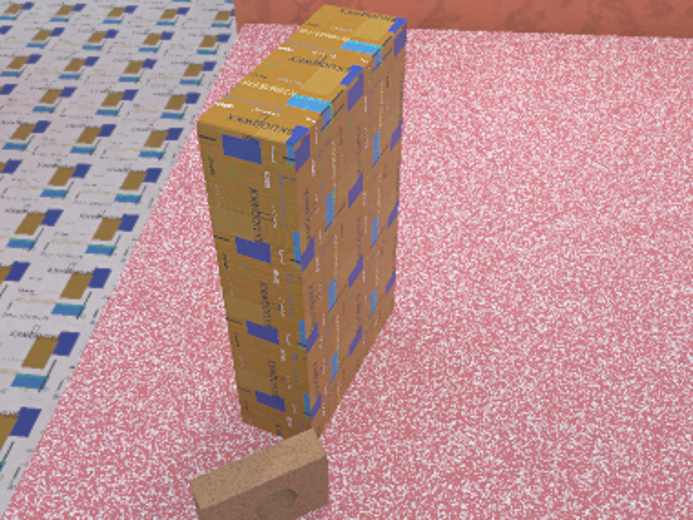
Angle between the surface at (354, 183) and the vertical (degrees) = 0
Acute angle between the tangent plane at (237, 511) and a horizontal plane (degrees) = 90
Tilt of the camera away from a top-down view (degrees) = 48
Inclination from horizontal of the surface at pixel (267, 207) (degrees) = 90
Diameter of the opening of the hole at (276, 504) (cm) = 2.8
